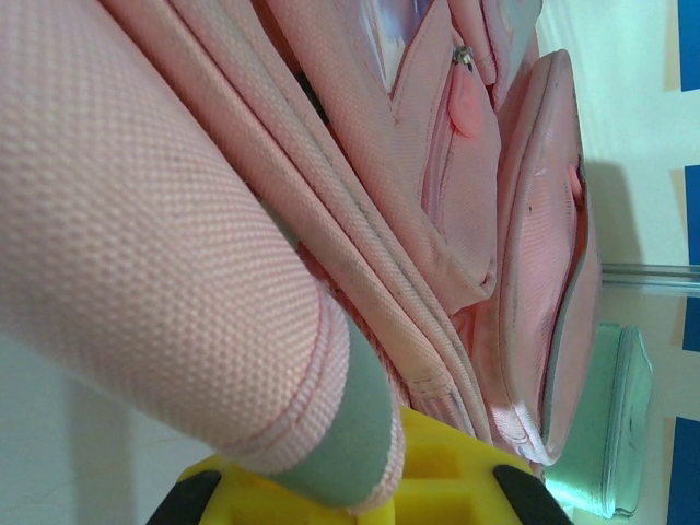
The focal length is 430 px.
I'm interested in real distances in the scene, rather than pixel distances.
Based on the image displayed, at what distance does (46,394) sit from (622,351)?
1.868 ft

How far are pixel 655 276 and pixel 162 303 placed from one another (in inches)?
35.65

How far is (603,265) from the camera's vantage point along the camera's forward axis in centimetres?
80.7

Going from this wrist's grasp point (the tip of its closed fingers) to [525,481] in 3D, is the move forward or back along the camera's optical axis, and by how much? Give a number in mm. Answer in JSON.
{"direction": "back", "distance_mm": 34}

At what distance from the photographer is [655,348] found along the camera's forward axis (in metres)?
0.72

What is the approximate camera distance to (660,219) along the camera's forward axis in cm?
65.3

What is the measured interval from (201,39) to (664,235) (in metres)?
0.81

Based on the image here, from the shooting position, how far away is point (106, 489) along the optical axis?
0.15 meters

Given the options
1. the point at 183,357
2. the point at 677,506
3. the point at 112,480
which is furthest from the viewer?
the point at 677,506

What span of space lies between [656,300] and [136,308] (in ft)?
2.99

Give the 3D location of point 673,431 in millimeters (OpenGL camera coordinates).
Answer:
(495, -260, -653)

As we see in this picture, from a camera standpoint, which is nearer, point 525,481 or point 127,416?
point 525,481

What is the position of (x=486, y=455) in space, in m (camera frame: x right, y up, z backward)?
(0.021, -0.030, -0.066)

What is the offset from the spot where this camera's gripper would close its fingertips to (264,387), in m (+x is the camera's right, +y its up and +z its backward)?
(-0.011, 0.021, 0.045)

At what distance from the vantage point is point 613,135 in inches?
21.86

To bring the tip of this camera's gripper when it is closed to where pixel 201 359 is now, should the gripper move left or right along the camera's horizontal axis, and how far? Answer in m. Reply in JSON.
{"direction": "left", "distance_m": 0.018}

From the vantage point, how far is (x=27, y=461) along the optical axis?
13.2 centimetres

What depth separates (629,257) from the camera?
29.98 inches

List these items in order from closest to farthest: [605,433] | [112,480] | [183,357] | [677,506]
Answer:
[183,357], [112,480], [605,433], [677,506]

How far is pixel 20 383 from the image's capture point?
5.18 inches

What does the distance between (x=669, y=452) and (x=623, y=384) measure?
0.863ft

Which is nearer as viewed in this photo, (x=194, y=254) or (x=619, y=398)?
(x=194, y=254)

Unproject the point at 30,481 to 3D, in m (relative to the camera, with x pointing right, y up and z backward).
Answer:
(-0.100, -0.069, -0.133)

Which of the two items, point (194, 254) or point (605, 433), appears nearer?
point (194, 254)

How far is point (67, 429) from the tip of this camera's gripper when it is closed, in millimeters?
107

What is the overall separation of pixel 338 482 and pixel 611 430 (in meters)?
0.55

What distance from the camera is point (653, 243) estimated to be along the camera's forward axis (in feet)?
2.32
